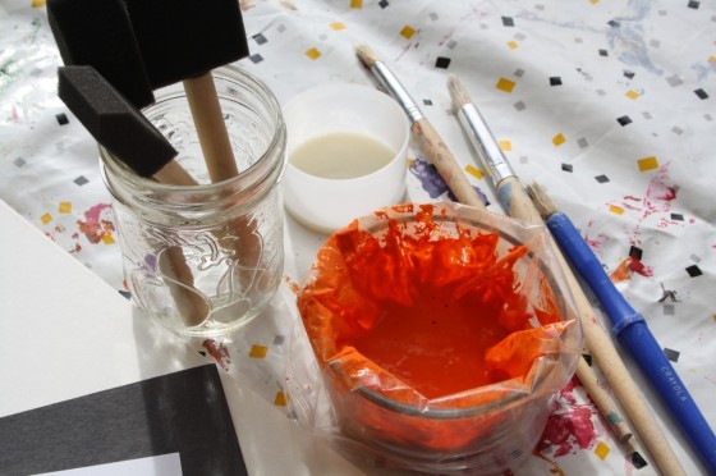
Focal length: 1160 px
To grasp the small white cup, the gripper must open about 5.3 cm.
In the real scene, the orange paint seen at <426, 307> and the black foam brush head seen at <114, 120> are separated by 15.7 cm, point to point.
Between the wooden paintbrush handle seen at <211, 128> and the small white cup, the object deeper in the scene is the small white cup.
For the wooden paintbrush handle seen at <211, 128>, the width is 1.0 cm.
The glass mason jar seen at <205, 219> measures 6.7 cm across.
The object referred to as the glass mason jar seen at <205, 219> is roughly 10.7 cm long.
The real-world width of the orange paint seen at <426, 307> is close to 10.0 cm.
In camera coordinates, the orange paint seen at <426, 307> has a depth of 46.5 cm.
